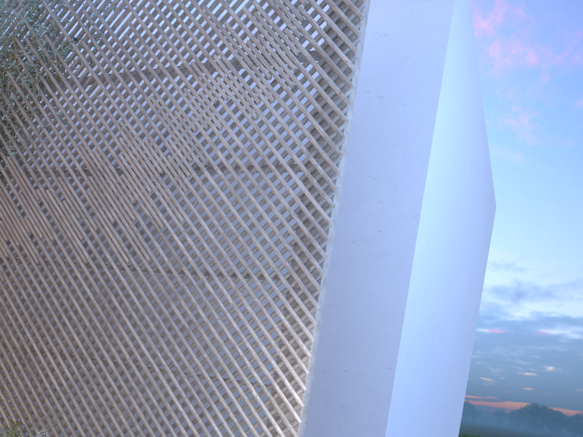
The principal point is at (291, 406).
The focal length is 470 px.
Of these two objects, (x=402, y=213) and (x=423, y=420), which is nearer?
(x=402, y=213)

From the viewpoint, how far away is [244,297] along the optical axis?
10.9 ft

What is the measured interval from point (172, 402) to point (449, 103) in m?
3.56

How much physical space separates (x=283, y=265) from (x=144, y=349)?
1.25 metres

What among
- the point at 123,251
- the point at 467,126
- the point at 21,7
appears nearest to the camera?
the point at 123,251

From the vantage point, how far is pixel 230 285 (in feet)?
11.2

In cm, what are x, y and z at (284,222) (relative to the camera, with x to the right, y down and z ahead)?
(-5, -127, 322)

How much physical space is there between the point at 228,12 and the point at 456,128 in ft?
7.73

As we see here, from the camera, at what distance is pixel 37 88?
4015 mm

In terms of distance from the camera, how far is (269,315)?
325cm

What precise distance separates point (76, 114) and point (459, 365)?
5687mm

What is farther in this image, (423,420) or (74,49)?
(423,420)

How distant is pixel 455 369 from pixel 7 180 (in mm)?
5810

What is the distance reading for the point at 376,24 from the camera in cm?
408

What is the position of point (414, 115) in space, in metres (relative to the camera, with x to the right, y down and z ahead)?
(1.02, -2.43, 3.91)

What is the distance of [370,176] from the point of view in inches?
160

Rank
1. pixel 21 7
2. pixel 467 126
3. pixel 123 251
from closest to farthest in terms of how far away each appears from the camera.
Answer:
pixel 123 251 → pixel 21 7 → pixel 467 126

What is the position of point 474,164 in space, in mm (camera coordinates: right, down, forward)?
(2225, -2951, 5695)

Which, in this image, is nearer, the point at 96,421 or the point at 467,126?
the point at 96,421

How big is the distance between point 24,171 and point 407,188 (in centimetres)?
336

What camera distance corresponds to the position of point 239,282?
462 centimetres

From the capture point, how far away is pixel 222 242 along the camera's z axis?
3462mm

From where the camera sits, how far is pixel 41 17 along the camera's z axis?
409 cm
